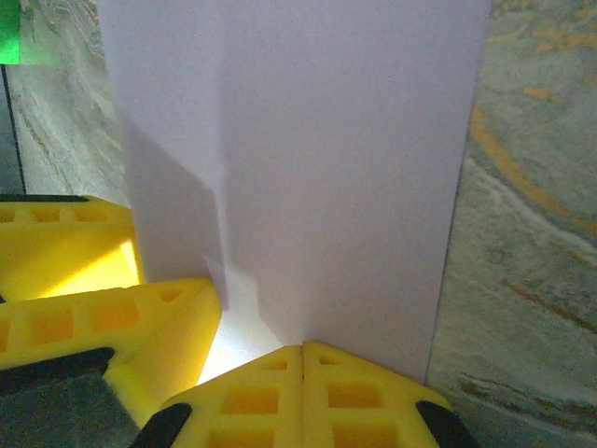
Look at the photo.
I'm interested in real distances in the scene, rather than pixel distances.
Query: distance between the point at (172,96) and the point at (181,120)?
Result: about 7 mm
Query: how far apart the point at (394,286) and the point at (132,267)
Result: about 95 mm
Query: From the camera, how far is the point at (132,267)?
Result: about 126 mm
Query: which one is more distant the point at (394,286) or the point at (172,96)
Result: the point at (172,96)
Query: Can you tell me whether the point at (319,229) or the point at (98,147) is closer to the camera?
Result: the point at (319,229)
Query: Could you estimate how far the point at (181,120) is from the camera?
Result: about 93 mm
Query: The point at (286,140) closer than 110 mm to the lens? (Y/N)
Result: Y
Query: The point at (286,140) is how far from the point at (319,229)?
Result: about 19 mm
